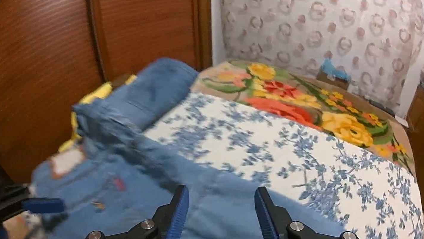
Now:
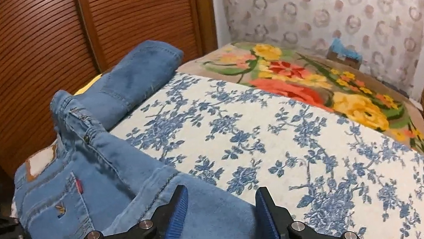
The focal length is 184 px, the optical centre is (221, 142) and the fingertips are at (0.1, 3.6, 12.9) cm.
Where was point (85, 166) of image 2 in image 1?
[124, 167]
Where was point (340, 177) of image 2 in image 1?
[328, 179]
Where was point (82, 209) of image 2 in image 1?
[123, 205]
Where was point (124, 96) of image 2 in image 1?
[150, 108]
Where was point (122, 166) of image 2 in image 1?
[172, 167]
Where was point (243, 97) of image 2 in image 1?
[252, 117]
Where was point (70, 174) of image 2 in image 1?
[107, 174]
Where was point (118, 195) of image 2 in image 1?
[162, 193]
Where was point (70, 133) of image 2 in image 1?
[108, 137]
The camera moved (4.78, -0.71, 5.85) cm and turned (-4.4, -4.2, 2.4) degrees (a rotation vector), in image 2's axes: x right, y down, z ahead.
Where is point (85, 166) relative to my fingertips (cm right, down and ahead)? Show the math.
In image 1: (124, 167)
Lens distortion: too large to triangulate
Depth ≈ 16.6 cm
Right of the camera ≈ -15.5 cm
Down from the camera ≈ 2.8 cm
Offset = (right, down, depth) - fingertips = (-15.5, 2.8, 16.6) - (0.1, 3.6, 12.9) = (-15.6, -0.8, 3.7) cm
Is that point where the fingertips would close? no
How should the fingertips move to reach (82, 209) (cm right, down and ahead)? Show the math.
In image 1: (123, 205)
Lens distortion: too large to triangulate
Depth ≈ 13.7 cm
Right of the camera ≈ -14.0 cm
Down from the camera ≈ 6.8 cm
Offset = (right, down, depth) - fingertips = (-14.0, 6.8, 13.7) - (0.1, 3.6, 12.9) = (-14.1, 3.2, 0.8) cm
Is that point where the fingertips would close? no
